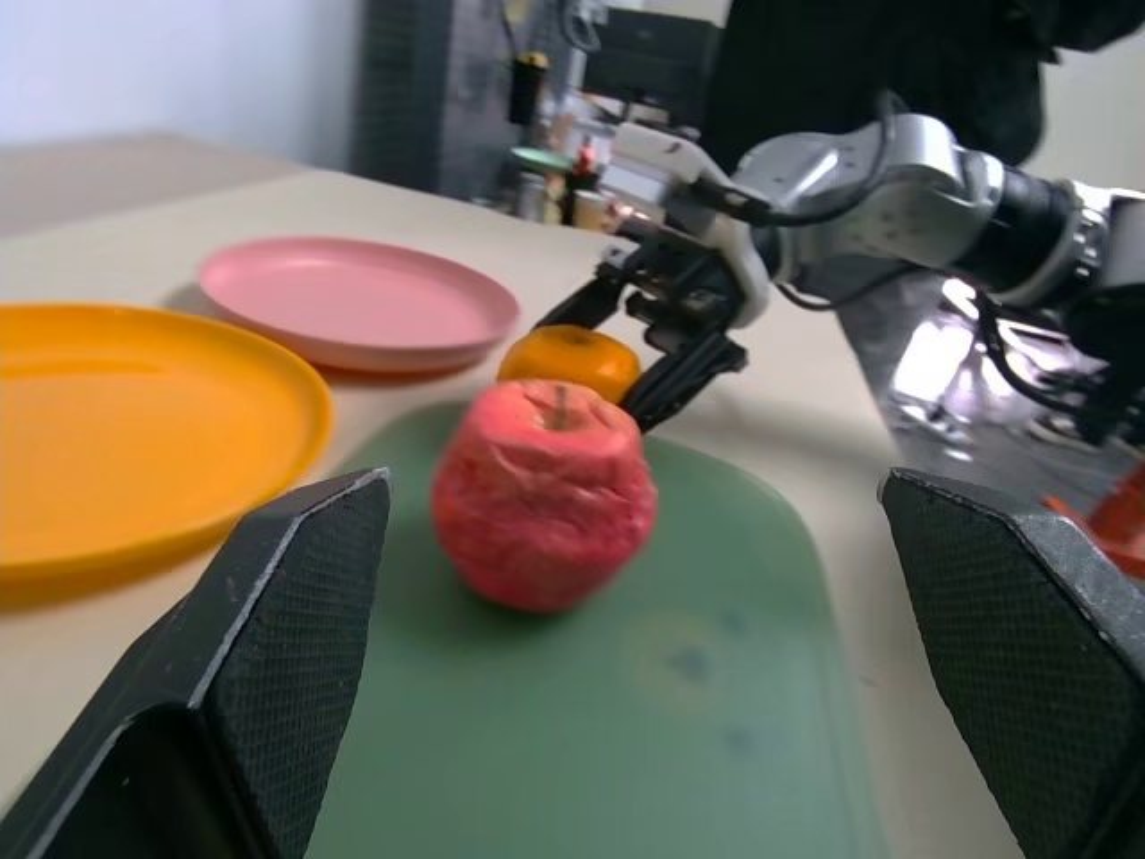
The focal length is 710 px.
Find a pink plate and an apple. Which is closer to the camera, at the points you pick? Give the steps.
Pink plate: at (263, 285), depth ~ 45.4 cm
Apple: at (542, 484), depth ~ 21.5 cm
Compare the depths: 21.5 < 45.4
Closer to the camera: apple
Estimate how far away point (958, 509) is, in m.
0.081
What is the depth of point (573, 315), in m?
0.368
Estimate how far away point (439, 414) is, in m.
0.355
